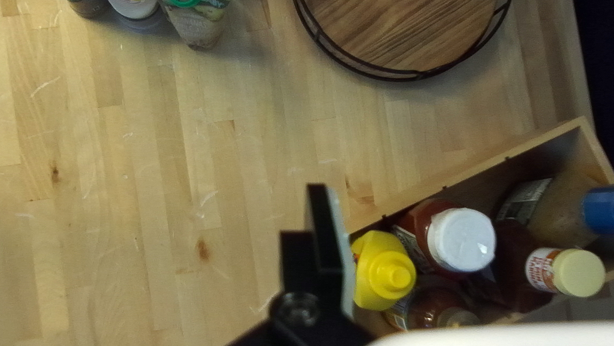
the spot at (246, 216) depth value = 0.596 m.
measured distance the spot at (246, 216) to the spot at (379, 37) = 0.238 m.
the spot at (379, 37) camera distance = 0.613 m.
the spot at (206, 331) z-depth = 0.577 m.
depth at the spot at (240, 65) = 0.612 m.
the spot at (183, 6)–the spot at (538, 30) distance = 0.419 m.
